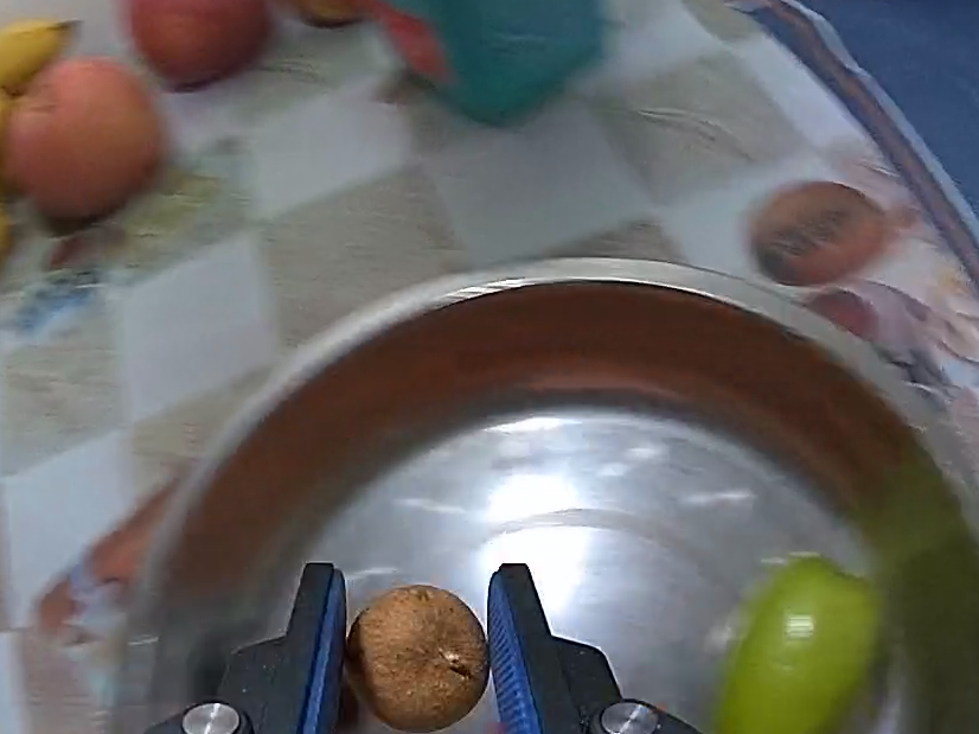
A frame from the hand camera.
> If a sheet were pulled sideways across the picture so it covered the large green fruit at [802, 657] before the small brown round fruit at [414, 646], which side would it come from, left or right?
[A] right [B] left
[A] right
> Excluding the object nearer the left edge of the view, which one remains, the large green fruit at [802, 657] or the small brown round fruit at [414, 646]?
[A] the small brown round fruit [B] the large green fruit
[B] the large green fruit
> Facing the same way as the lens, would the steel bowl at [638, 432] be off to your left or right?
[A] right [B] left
[A] right
